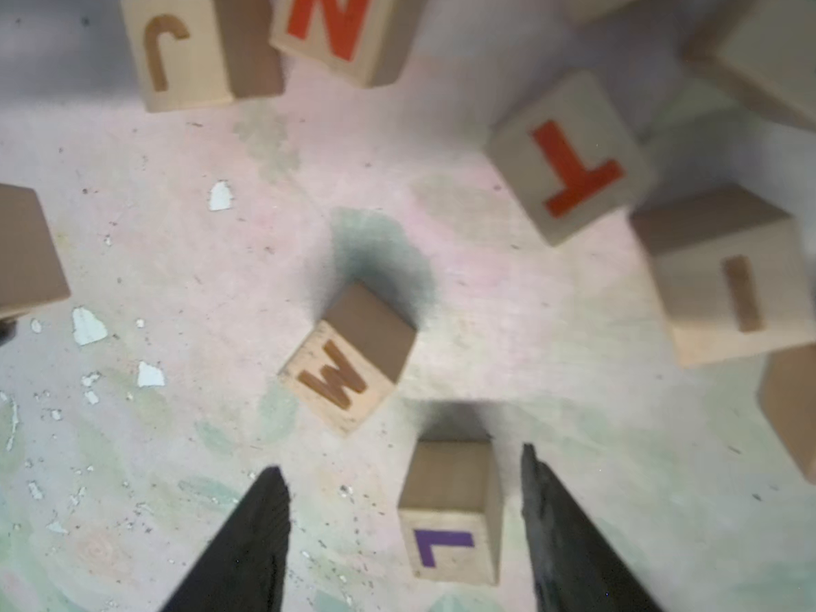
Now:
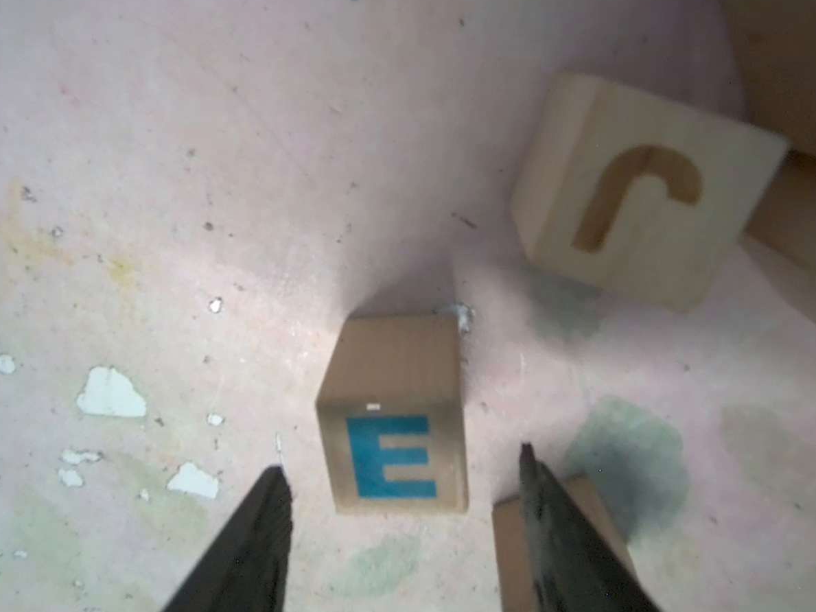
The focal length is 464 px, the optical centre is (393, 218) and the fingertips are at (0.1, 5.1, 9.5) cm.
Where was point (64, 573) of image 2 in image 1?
[115, 477]
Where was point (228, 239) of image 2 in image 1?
[97, 195]
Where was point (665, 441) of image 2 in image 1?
[389, 229]
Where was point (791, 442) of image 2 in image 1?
[473, 193]
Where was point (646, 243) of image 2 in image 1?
[184, 70]
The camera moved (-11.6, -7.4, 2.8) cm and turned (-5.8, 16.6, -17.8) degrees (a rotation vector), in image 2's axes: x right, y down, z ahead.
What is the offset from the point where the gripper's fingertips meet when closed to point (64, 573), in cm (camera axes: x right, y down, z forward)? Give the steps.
Same point in image 1: (115, 477)
Lens distortion: small
Corrected for the turn = (115, 477) rotated by (5.8, -16.6, 17.8) degrees = (-175, 342)
Parallax in x = -175 - 64 = -239 px
Pixels from centre = -175 - 393 = -568 px
Depth = (focal length * move right - pixels from centre * move ahead) / parallax = (464 * (-11.6) - (-568) * 2.8) / (-239) = (-5382.4 - (-1590.4)) / (-239) = -3792 / (-239) = 15.9 cm
Right of the camera ≈ -11.4 cm
Down from the camera ≈ 11.4 cm
Offset = (right, down, depth) - fingertips = (-11.4, 11.4, 15.9) - (0.1, 5.1, 9.5) = (-11.5, 6.3, 6.4) cm
Between the fingers? no
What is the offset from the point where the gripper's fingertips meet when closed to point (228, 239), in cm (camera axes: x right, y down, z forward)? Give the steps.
Same point in image 1: (97, 195)
Lens distortion: small
Corrected for the turn = (97, 195) rotated by (5.8, -16.6, 17.8) degrees = (-113, -9)
Parallax in x = -113 - 228 = -341 px
Pixels from centre = -113 - 393 = -506 px
Depth = (focal length * move right - pixels from centre * move ahead) / parallax = (464 * (-11.6) - (-506) * 2.8) / (-341) = (-5382.4 - (-1416.8)) / (-341) = -3965.6 / (-341) = 11.6 cm
Right of the camera = (x - centre x) * depth / focal length = (228 - 393) * 11.6 / 464 = -4.1 cm
Down from the camera = (y - centre y) * depth / focal length = (239 - 218) * 11.6 / 464 = 0.5 cm
Offset = (right, down, depth) - fingertips = (-4.1, 0.5, 11.6) - (0.1, 5.1, 9.5) = (-4.2, -4.6, 2.1) cm
Between the fingers? no
